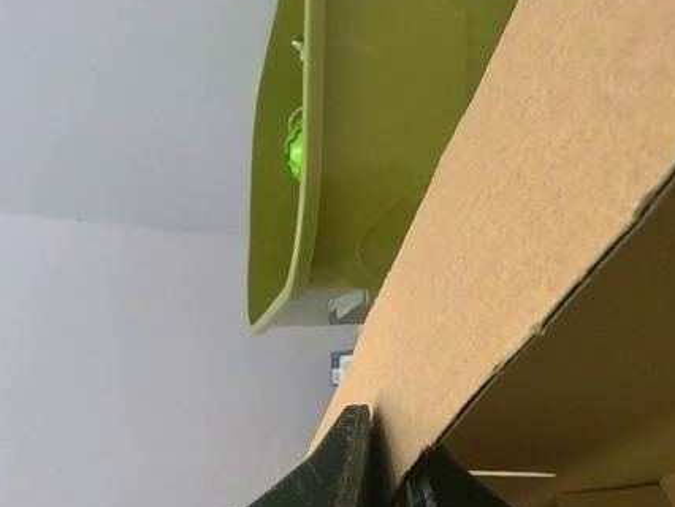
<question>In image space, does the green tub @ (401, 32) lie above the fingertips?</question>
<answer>yes</answer>
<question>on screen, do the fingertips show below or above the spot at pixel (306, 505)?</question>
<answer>above</answer>
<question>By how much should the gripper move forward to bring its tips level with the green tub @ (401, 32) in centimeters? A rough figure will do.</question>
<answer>32</answer>
